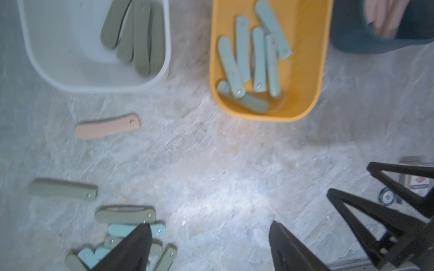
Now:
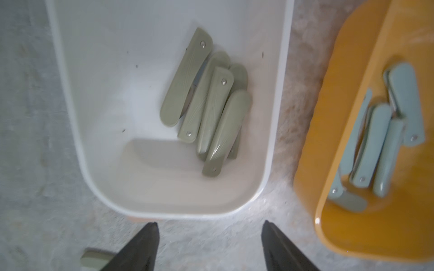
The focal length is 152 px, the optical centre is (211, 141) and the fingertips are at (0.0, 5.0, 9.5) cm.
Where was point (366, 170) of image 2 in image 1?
[260, 77]
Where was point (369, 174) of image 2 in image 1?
[263, 80]
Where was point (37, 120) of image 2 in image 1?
out of view
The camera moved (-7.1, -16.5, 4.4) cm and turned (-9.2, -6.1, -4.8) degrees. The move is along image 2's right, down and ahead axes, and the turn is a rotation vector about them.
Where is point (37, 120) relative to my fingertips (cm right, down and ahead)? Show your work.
In image 1: out of view, so can't triangulate
Depth by eye ~ 18.1 cm
Right of the camera = (x - centre x) * depth / focal length = (37 - 211) * 18.1 / 152 = -20.7 cm
Down from the camera = (y - centre y) * depth / focal length = (120 - 141) * 18.1 / 152 = -2.5 cm
From the fingertips = (right, down, depth) - fingertips = (-20.7, -2.5, 18.1) - (0.0, 5.0, 9.5) = (-20.7, -7.5, 8.6) cm
Between the fingers? no
